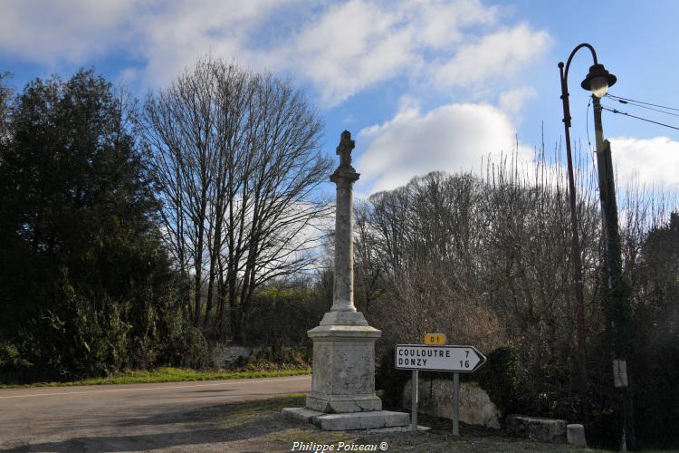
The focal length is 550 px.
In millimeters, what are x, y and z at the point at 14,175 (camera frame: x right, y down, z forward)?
(-11419, -1795, 19234)

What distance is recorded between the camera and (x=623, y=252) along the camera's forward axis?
36.4 feet

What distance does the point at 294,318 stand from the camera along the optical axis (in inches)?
1107

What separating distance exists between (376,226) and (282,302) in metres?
10.6

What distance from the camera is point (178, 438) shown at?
7523 millimetres

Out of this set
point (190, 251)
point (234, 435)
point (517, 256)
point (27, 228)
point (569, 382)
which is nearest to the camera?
point (234, 435)

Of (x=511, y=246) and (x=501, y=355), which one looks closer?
(x=501, y=355)

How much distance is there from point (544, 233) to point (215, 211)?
1617cm

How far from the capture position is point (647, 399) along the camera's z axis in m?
9.38

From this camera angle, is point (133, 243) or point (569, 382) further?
point (133, 243)

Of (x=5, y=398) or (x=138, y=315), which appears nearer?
(x=5, y=398)

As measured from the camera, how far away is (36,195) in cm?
1916

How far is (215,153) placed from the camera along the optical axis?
2439cm

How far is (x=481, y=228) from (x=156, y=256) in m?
12.1

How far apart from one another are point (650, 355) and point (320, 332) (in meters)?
5.74

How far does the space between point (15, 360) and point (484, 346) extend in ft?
45.0

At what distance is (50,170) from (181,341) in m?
7.78

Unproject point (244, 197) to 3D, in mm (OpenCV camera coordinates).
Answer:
(-4341, -1350, 25156)

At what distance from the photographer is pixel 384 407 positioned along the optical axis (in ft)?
36.6

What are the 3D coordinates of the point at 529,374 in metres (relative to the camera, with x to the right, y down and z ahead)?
(3.29, 2.57, 9.51)

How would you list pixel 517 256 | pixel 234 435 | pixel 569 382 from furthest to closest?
pixel 517 256, pixel 569 382, pixel 234 435

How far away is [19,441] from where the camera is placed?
23.5ft

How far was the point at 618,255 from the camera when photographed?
9.34m
